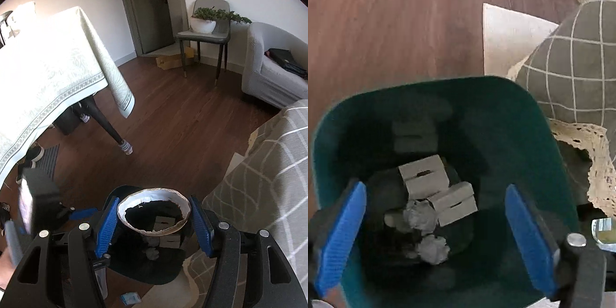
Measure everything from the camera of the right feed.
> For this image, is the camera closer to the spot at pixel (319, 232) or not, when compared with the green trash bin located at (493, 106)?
Yes
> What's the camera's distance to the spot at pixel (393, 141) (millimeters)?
Depth: 365 mm.
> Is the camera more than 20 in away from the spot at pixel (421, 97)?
No
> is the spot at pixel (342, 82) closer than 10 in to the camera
No
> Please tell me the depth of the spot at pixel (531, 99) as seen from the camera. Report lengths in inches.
Looks like 10.4 in.
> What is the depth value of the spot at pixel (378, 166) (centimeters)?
That's 43.8 cm.
